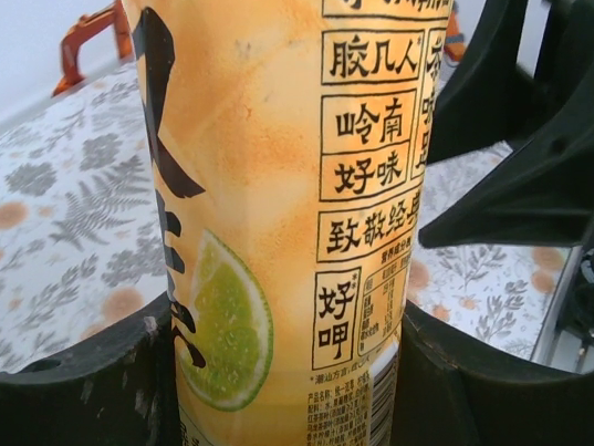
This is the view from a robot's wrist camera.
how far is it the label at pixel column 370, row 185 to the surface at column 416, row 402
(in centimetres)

4.8 cm.

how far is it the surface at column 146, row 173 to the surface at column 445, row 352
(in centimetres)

53.8 cm.

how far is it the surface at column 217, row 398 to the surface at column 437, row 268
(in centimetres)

47.3 cm.

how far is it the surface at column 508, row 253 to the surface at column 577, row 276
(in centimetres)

8.0 cm.

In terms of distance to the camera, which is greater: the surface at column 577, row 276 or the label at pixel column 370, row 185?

The surface at column 577, row 276.

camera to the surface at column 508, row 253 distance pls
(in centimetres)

54.4 cm.

